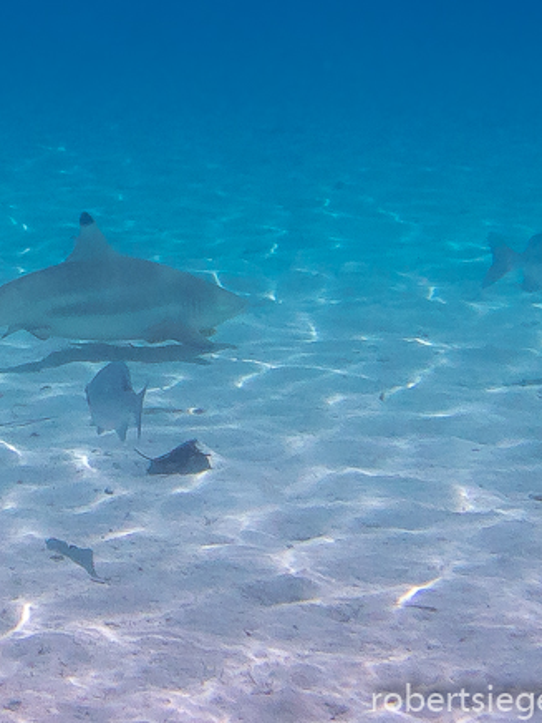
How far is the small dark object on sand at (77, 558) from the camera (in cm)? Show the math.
Opposite edges: (45, 541), (99, 577)
Actual size ≈ 34.0 cm
Size in the image = sqrt((99 - 45)^2 + (577 - 541)^2) = 65 px
Focal length ≈ 770 px
Distance = focal length * actual size / size in the image = 770 * 34.0 / 65 = 402.8 cm
